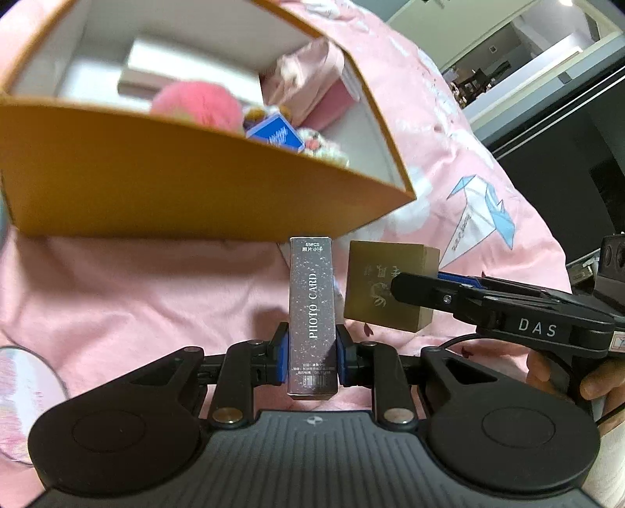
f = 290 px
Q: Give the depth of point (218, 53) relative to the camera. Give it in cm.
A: Point (218, 53) sits 24.4 cm from the camera.
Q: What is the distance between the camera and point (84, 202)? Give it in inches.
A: Seen from the camera, point (84, 202) lies at a depth of 4.6 in.
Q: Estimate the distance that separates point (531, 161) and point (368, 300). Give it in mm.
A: The Euclidean distance from point (531, 161) to point (368, 300) measures 2048 mm.
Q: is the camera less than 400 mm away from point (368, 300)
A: yep
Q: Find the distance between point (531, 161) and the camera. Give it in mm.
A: Point (531, 161) appears at a camera distance of 1481 mm.
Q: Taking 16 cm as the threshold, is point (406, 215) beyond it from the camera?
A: yep
